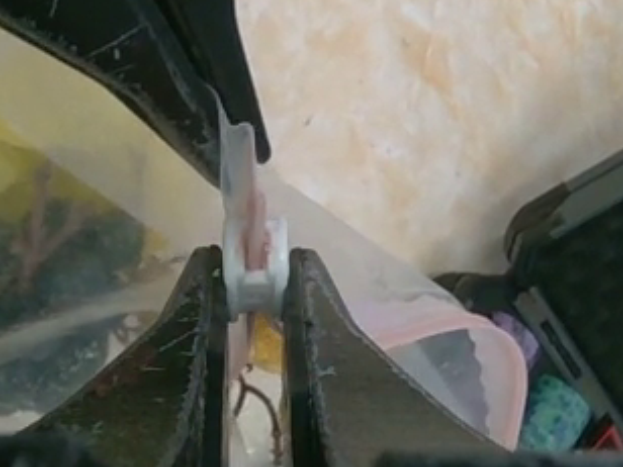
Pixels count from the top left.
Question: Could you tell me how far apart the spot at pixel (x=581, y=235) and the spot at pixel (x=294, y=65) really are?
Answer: 18.7 centimeters

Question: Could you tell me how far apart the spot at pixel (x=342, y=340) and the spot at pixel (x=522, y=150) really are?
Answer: 48.6 centimeters

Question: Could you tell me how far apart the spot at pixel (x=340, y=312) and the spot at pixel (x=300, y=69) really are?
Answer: 37.3 centimeters

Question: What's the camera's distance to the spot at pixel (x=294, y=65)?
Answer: 47.2 centimeters

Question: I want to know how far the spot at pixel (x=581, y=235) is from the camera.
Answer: 49.7 centimeters

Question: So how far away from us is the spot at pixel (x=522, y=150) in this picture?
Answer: 56.6 centimeters

